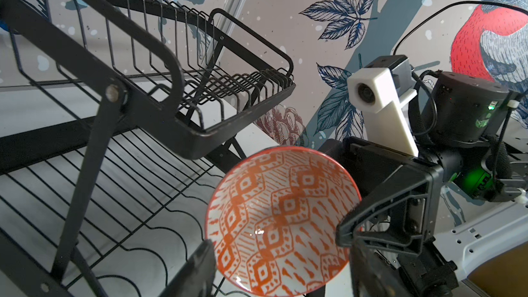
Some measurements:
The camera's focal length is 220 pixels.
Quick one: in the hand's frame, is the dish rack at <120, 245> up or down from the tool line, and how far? 0.146 m down
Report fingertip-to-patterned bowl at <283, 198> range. 0.083 m
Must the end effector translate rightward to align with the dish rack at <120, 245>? no
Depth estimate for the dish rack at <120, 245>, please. 0.254 m
